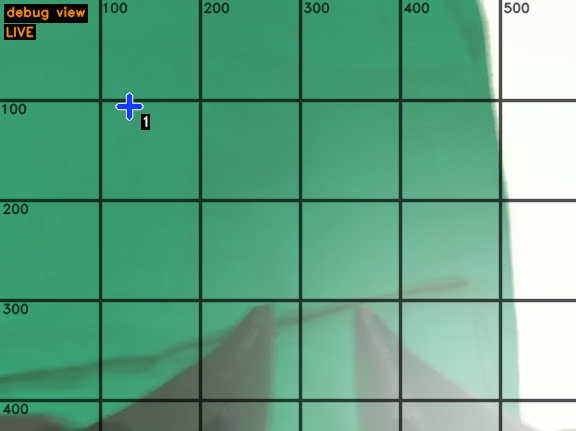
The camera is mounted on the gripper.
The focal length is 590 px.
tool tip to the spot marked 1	11.0 centimetres
